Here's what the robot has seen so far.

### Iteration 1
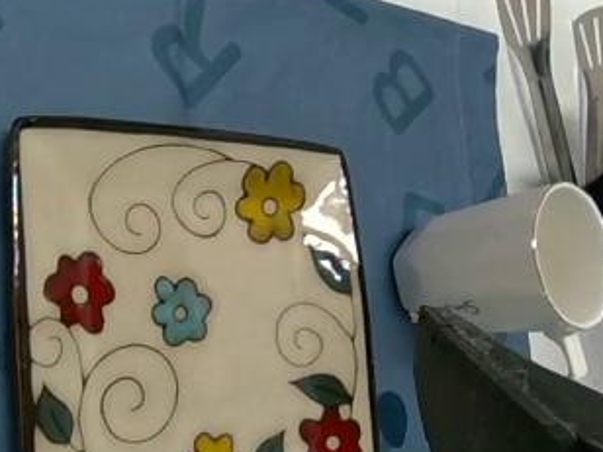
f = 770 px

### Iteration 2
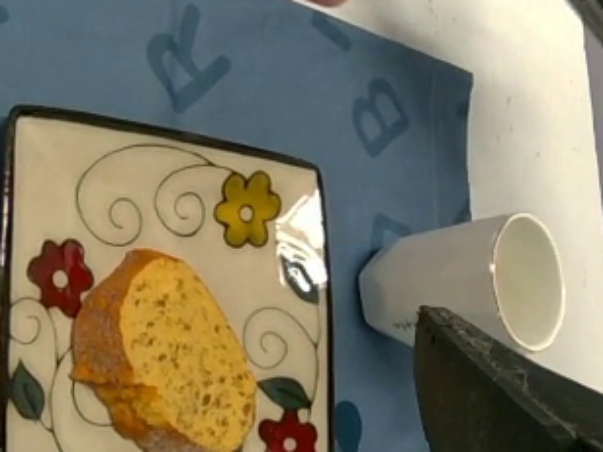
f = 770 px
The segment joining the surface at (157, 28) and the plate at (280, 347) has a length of 200 millimetres.
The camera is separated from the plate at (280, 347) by 459 millimetres.
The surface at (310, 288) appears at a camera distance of 478 millimetres.
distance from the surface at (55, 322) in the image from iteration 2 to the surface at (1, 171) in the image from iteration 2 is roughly 77 millimetres
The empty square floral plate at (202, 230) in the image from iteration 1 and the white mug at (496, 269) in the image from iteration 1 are 166 millimetres apart.
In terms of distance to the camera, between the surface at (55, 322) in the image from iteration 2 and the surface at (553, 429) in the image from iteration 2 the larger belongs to the surface at (55, 322) in the image from iteration 2.
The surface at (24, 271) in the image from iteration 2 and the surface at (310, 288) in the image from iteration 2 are 187 millimetres apart.
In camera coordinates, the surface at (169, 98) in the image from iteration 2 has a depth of 438 millimetres.
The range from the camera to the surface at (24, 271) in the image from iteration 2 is 349 millimetres.
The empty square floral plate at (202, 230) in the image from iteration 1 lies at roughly 404 millimetres from the camera.
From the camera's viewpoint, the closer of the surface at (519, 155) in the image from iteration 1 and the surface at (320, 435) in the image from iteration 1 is the surface at (320, 435) in the image from iteration 1.
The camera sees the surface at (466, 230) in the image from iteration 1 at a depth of 465 millimetres.
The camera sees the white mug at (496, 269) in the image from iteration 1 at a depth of 442 millimetres.
